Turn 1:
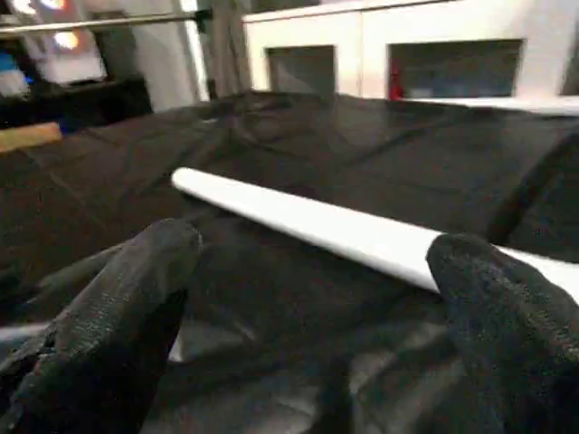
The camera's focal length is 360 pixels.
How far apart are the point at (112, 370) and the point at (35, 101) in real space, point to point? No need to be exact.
5 ft
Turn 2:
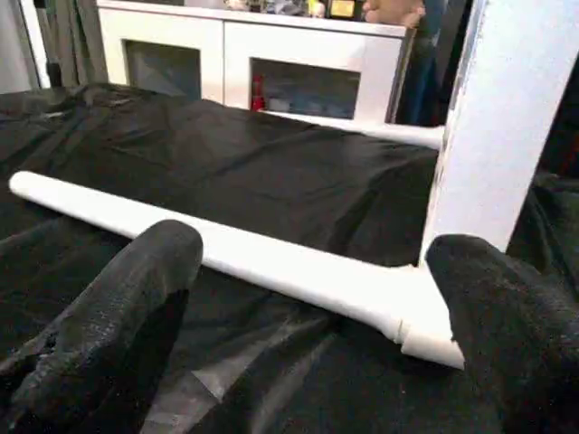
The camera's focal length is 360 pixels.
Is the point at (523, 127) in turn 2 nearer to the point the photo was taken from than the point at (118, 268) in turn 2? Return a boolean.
false
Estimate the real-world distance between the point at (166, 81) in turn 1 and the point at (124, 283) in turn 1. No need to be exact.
6 ft
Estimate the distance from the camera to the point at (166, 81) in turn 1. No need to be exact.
5 ft
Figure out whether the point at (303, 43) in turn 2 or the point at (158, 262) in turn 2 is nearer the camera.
the point at (158, 262) in turn 2
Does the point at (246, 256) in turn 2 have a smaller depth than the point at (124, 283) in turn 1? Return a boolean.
false
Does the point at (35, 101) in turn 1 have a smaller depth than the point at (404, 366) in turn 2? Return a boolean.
false
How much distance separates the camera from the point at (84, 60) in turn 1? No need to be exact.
4 ft
